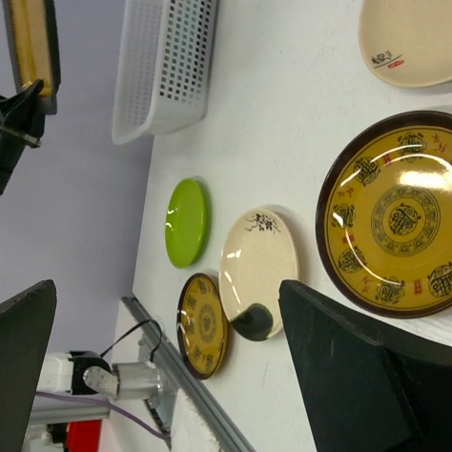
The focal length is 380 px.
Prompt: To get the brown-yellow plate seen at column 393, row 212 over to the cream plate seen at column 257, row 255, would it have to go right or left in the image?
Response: Left.

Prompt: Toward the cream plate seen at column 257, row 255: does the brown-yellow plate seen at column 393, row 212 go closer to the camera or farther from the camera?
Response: Farther.

